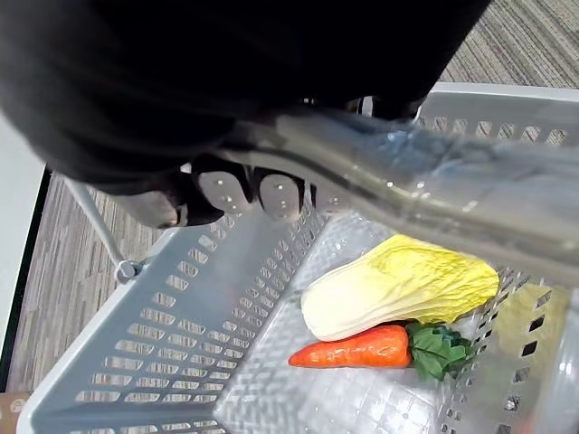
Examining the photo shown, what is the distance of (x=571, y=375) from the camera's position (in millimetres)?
88

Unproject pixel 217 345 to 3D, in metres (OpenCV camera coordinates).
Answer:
(-0.067, 0.123, 0.285)

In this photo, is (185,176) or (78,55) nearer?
(78,55)

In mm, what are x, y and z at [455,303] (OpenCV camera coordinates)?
(148, 65, 234)

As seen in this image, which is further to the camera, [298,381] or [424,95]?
[298,381]

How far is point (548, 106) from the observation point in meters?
0.15

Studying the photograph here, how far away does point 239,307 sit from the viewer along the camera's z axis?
0.29m

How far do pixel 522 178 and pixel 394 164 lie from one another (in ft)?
0.08

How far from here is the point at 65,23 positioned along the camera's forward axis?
0.04 metres

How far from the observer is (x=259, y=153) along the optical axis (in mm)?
73

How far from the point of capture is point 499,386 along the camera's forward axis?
0.15 m

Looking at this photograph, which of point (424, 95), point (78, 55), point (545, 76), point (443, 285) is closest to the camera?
point (78, 55)

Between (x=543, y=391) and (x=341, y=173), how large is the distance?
107 mm

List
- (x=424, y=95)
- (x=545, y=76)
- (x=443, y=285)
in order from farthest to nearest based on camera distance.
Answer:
(x=545, y=76), (x=443, y=285), (x=424, y=95)

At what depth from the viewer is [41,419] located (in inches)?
6.31

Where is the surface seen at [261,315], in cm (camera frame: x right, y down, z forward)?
(-2.3, 9.9, 30.8)

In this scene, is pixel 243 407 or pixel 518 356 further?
pixel 243 407

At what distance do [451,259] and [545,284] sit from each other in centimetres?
8.6

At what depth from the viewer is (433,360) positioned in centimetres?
22.9

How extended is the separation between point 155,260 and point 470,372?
24.9 cm

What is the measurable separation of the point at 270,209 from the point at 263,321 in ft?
0.81

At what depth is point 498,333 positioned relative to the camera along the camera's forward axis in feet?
0.61

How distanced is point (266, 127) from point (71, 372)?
0.636 ft
